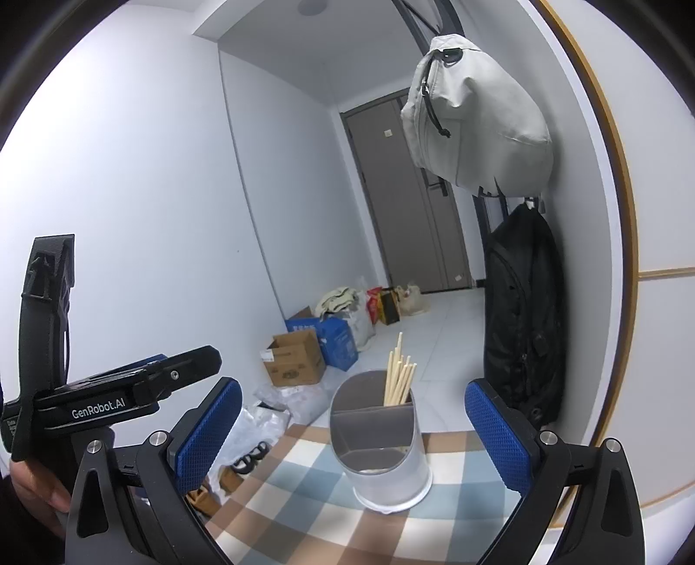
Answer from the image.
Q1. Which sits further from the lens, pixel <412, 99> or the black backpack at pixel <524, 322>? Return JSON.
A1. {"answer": "black backpack at pixel <524, 322>"}

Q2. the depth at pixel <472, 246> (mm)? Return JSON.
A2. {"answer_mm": 2256}

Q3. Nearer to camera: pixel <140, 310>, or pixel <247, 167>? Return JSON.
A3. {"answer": "pixel <140, 310>"}

